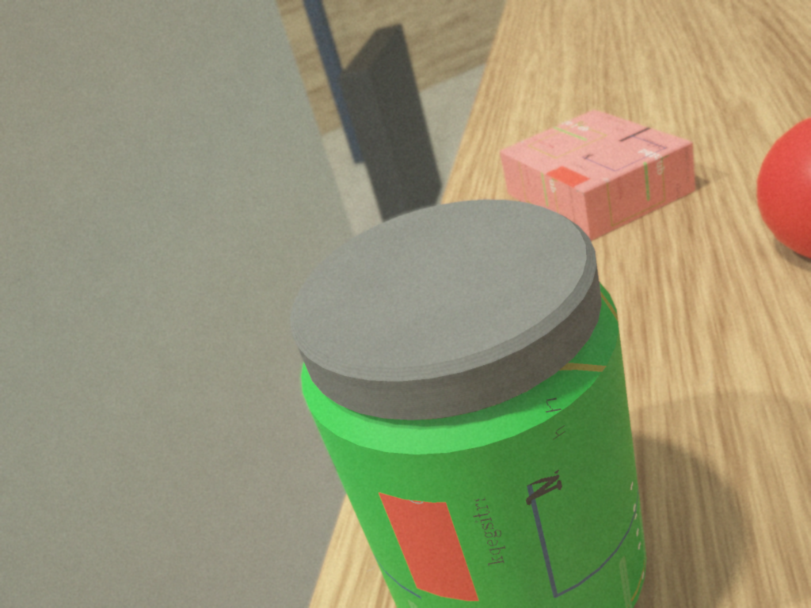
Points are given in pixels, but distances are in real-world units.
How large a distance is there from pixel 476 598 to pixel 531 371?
0.226 ft

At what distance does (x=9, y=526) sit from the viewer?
48.6 cm

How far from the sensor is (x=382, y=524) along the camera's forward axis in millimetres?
182

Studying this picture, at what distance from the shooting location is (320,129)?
3.520 m

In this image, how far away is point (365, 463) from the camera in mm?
167

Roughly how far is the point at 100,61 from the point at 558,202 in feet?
1.418

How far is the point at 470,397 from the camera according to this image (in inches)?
5.93

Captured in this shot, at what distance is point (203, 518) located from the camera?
0.693 m

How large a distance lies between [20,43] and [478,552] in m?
0.533

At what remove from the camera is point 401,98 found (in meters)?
2.292

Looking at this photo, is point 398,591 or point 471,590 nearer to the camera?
point 471,590

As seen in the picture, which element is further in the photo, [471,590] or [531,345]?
[471,590]

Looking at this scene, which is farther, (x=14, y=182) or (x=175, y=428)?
(x=175, y=428)

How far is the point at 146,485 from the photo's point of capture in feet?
2.038

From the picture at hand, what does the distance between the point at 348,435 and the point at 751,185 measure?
1.040 feet

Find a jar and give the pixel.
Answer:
(477, 408)

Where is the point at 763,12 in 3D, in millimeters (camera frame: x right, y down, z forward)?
(303, -247, 615)

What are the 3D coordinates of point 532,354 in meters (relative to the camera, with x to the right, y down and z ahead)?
(0.026, 0.010, 0.150)
